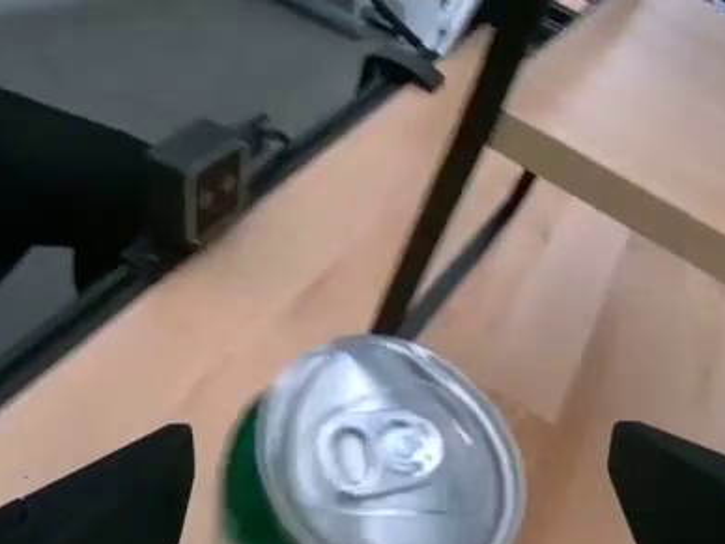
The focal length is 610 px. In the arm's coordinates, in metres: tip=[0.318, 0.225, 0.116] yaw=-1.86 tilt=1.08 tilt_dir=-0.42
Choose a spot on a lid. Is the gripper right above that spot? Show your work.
Lid: at (387, 451)
Going straight down, the gripper lands at: (394, 468)
Error right in the picture ≈ -0.001 m
Error up in the picture ≈ 0.003 m
Picture right, in the arm's axes = (cos(yaw), sin(yaw)) = (cos(-1.86), sin(-1.86)) = (-0.285, -0.958)
Picture up, in the arm's axes = (-sin(yaw), cos(yaw)) = (0.958, -0.285)
Move = error right × picture right + error up × picture up = -0.001 × (-0.285, -0.958) + 0.003 × (0.958, -0.285) = (0.003, 0.000) m
New position = tip + move = (0.318, 0.225) + (0.003, 0.000) = (0.321, 0.225) m
Length of the move = √(0.003² + 0.000²) = 0.003 m
Lined up (within 0.02 m)? 0.003 < 0.02, so yes
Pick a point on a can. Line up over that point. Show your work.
Can: at (370, 513)
Going straight down, the gripper lands at: (394, 468)
Error right in the picture ≈ -0.004 m
Error up in the picture ≈ -0.010 m
Picture right, in the arm's axes = (cos(yaw), sin(yaw)) = (cos(-1.86), sin(-1.86)) = (-0.285, -0.958)
Picture up, in the arm's axes = (-sin(yaw), cos(yaw)) = (0.958, -0.285)
Move = error right × picture right + error up × picture up = -0.004 × (-0.285, -0.958) + (-0.010) × (0.958, -0.285) = (-0.008, 0.007) m
New position = tip + move = (0.318, 0.225) + (-0.008, 0.007) = (0.310, 0.232) m
Length of the move = √((-0.008)² + 0.007²) = 0.011 m
Lined up to begin with (within 0.02 m)? 0.011 < 0.02, so yes
